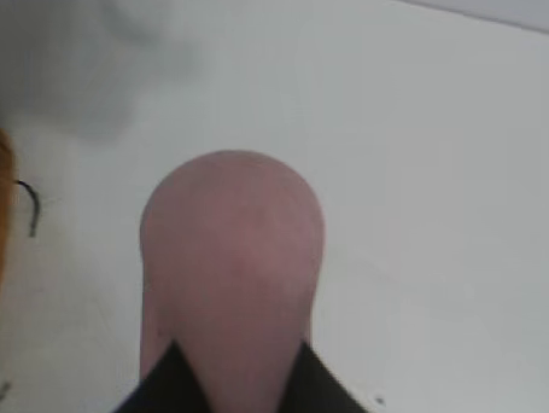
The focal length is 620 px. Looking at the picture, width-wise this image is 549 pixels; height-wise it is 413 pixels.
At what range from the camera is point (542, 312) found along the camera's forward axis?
391 mm

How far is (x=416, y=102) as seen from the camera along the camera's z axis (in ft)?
1.314

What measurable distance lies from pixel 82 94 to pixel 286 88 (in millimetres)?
131

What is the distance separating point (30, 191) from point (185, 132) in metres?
0.103

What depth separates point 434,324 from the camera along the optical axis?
0.387m

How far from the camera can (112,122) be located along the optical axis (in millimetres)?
388

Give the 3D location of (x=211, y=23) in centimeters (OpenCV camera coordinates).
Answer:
(-4.1, -12.0, 39.8)

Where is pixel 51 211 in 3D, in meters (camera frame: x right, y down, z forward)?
(-0.139, 0.003, 0.381)

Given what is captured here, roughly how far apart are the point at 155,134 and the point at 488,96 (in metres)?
0.214

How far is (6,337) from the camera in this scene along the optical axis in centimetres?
37.3

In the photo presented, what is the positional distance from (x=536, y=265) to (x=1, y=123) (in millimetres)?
344

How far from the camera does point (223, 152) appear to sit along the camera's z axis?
389 millimetres

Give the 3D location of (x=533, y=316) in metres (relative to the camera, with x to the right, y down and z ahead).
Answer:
(0.155, 0.066, 0.391)

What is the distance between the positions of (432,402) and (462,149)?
15.5 cm

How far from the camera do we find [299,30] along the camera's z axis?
400 millimetres

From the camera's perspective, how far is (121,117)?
0.389m

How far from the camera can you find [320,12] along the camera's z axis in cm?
40.2

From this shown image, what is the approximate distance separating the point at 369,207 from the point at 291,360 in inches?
12.05
